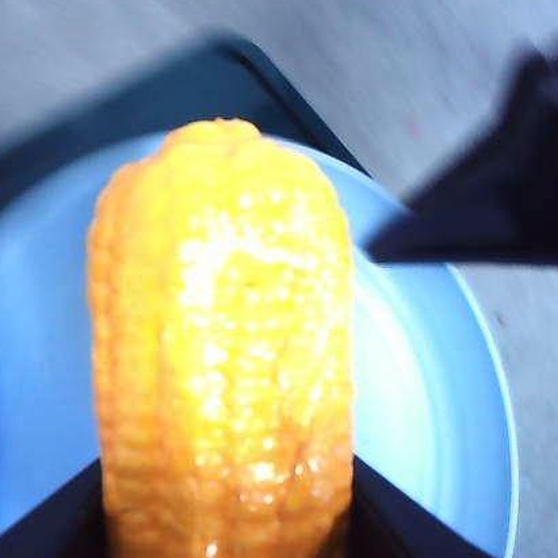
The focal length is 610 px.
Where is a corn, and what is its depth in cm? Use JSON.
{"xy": [220, 243], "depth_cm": 8.4}
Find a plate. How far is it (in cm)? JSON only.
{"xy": [424, 420], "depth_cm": 31.8}
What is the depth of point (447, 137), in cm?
41.5
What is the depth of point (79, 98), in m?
0.343
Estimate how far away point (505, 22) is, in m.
0.472
